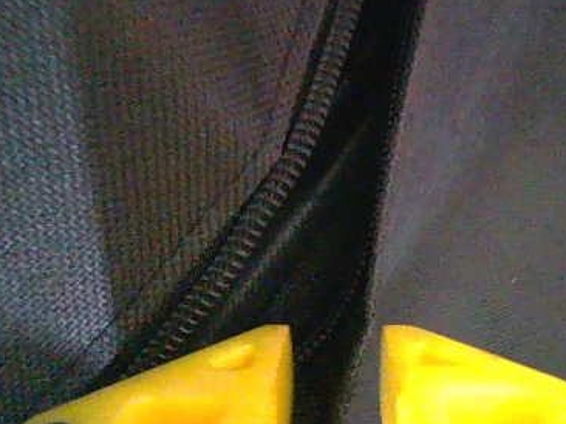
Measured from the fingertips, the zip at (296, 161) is 3 cm away.
